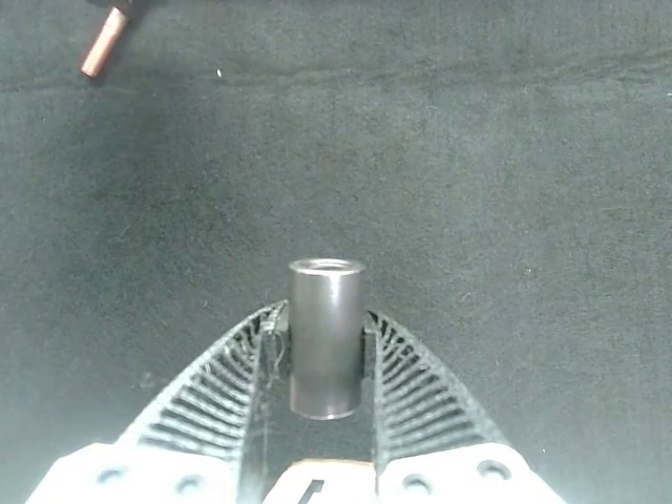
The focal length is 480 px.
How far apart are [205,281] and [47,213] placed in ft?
0.342

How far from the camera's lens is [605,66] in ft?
0.875

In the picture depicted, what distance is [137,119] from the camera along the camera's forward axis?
0.283 meters

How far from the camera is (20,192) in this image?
284mm

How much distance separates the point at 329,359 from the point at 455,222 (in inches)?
6.32

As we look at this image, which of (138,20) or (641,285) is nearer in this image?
(641,285)

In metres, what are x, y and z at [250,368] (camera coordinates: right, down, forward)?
(-0.018, 0.027, 0.103)

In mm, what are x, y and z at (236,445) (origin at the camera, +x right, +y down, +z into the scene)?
(-16, 34, 81)

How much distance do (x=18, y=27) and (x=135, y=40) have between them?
73mm

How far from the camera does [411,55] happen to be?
274 mm

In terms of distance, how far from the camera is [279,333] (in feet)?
0.396

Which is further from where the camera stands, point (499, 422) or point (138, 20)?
point (138, 20)

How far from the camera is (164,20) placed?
0.282 metres

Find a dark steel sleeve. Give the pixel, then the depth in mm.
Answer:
(327,336), 120 mm

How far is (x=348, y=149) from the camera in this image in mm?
271

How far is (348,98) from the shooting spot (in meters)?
0.275

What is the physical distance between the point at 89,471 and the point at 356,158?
0.724ft
